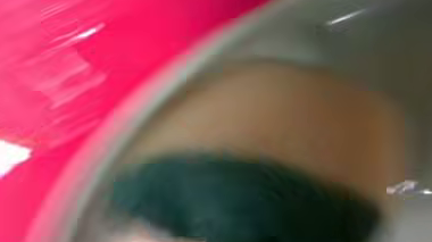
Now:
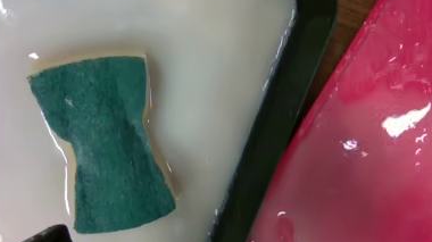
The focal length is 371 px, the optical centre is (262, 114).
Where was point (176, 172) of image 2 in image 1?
out of view
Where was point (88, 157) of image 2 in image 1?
out of view
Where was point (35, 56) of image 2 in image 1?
out of view
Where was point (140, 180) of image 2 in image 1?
out of view
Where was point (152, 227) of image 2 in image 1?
out of view
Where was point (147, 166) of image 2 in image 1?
out of view
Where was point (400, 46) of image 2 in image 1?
out of view
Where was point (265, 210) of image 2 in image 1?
out of view
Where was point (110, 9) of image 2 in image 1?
out of view
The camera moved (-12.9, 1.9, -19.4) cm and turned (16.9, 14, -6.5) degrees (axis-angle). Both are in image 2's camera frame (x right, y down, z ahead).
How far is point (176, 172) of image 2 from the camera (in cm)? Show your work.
Same point in image 1: out of view, so can't triangulate
Depth by eye ≈ 22.1 cm
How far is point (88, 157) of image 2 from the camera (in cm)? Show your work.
Same point in image 1: out of view, so can't triangulate
Depth by eye ≈ 18.2 cm
